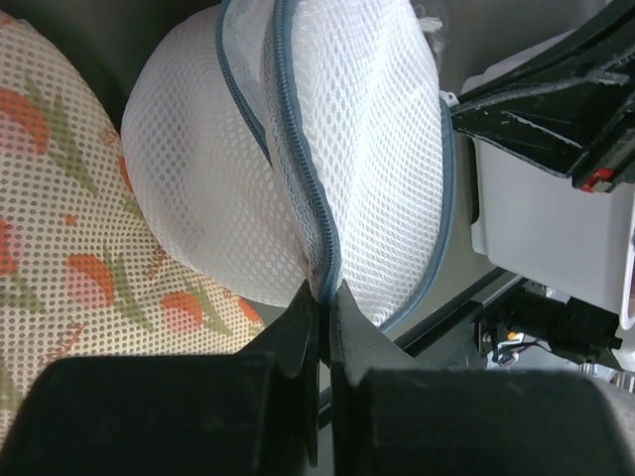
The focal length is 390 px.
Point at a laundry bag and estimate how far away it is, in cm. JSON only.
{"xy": [285, 126], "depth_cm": 12.4}
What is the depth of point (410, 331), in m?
0.444
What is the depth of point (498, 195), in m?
0.414
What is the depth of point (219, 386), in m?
0.033
